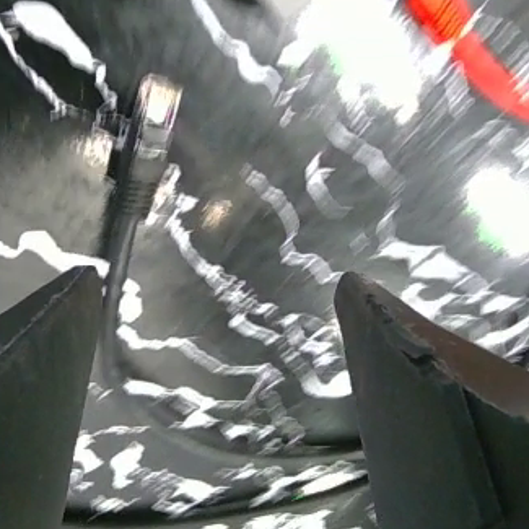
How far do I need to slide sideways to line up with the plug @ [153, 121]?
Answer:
left by 2 cm
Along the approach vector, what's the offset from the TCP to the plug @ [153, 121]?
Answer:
7 cm
